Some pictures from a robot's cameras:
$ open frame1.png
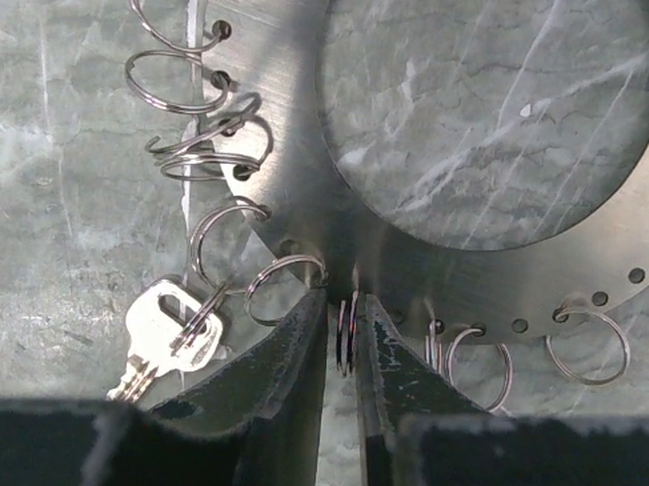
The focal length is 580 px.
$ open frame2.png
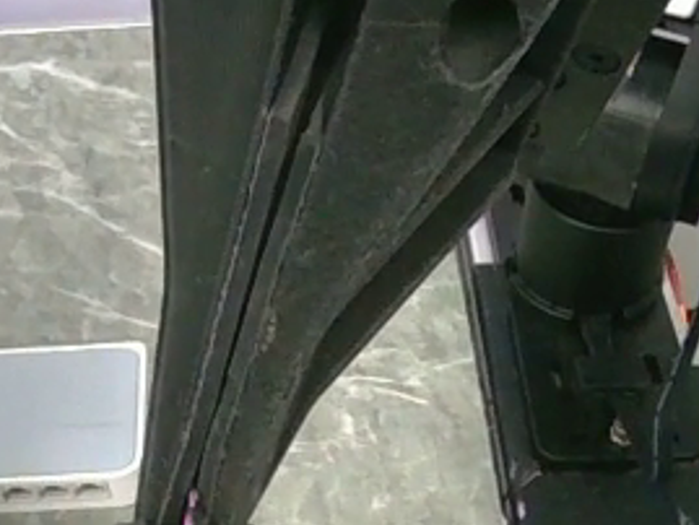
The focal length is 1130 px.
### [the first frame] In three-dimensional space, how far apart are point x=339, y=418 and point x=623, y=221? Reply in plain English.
About 9.5 centimeters, straight-line.

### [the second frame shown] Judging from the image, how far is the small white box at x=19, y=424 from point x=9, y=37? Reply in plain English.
Best guess: 31.1 centimeters.

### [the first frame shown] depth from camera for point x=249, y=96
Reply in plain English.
14.3 centimeters, roughly.

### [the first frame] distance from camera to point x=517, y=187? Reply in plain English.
14.7 centimeters, roughly.

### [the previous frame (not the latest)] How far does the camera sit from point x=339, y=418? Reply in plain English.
The depth is 16.7 centimeters.

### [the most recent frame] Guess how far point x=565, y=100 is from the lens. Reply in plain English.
Roughly 16.5 centimeters.

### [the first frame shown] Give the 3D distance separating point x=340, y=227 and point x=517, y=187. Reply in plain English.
4.7 centimeters or so.

